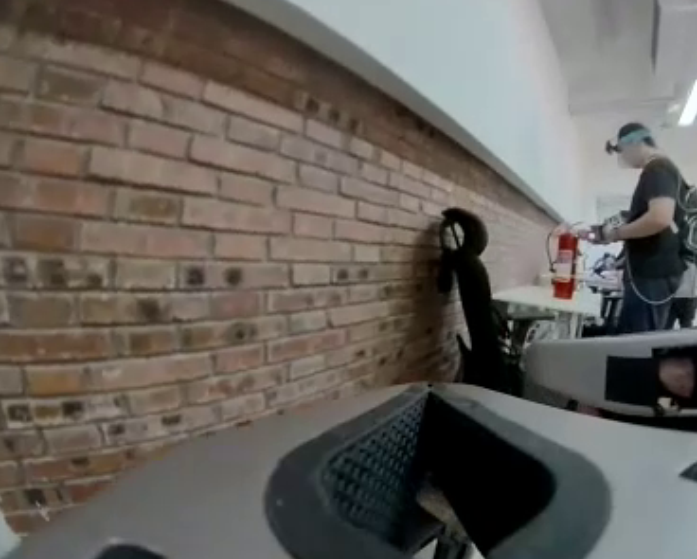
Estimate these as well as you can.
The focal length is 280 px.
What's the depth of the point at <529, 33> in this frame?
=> 119.3 cm
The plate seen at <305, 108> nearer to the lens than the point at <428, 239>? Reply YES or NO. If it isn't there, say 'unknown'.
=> unknown
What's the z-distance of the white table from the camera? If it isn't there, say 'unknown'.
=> 137.2 cm
